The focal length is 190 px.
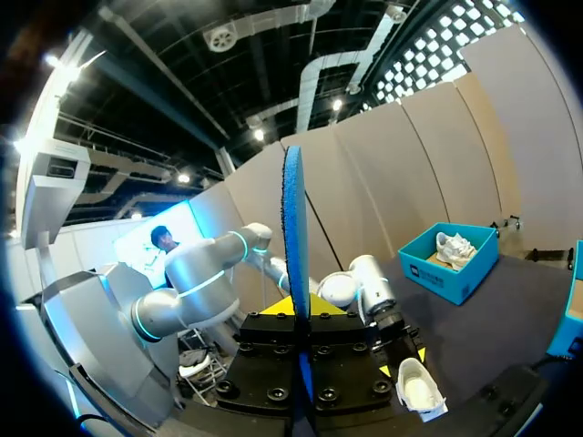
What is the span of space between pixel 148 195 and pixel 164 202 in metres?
0.63

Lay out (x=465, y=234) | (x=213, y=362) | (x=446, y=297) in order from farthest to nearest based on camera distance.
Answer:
(x=213, y=362) → (x=465, y=234) → (x=446, y=297)

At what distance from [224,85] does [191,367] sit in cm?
531.2

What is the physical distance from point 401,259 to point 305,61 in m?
5.12

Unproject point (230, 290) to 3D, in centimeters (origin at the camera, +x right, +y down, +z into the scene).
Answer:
(-15.9, 14.3, 37.1)

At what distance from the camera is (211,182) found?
5.86 meters

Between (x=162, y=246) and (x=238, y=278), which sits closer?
(x=162, y=246)

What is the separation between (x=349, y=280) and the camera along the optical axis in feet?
1.75

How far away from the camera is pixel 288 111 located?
544.4 centimetres

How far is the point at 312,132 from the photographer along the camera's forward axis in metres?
1.75

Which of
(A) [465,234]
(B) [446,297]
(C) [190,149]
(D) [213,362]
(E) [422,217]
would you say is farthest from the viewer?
(C) [190,149]

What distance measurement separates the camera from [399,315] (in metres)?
0.39

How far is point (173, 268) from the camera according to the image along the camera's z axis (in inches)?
12.42

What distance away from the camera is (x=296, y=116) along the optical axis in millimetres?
5515

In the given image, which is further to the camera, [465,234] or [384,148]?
[384,148]

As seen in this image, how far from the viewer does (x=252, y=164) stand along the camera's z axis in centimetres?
179.4

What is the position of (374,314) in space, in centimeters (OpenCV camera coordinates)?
(19.0, 24.5, 45.1)

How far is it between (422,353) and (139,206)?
690.1 cm

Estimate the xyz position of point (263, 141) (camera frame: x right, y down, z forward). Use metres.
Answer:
(-1.381, -2.789, 5.978)

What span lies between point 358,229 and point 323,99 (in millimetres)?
5535

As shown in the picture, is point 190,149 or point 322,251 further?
point 190,149

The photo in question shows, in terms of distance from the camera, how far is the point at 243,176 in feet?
6.11

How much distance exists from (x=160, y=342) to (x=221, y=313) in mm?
298
